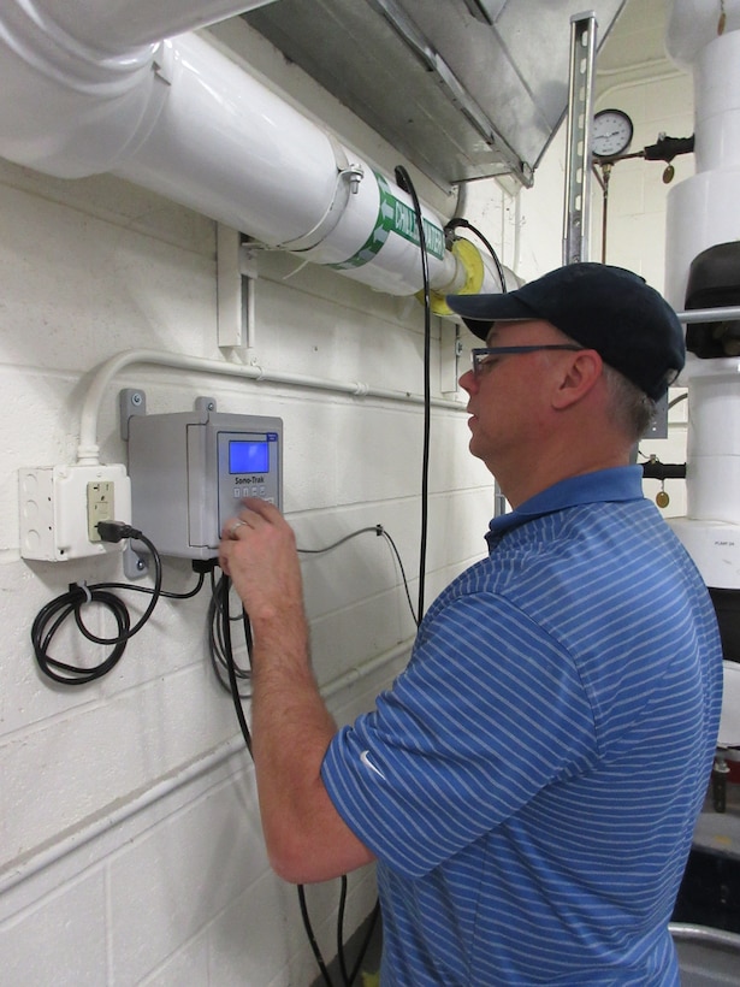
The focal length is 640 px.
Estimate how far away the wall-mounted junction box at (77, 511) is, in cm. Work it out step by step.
Edges: (18, 513), (131, 513)
Real size ≈ 13.2 cm
Apparent size = 131 - 18 = 113 px
Distance from the camera = focal length × real size / apparent size = 640 × 13.2 / 113 = 74.8 cm
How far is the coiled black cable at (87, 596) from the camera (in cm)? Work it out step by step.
Edges: (147, 537), (47, 679)
Real size ≈ 22.1 cm
Apparent size = √((147 - 47)² + (679 - 537)²) = 174 px
Distance from the camera = focal length × real size / apparent size = 640 × 22.1 / 174 = 81.3 cm
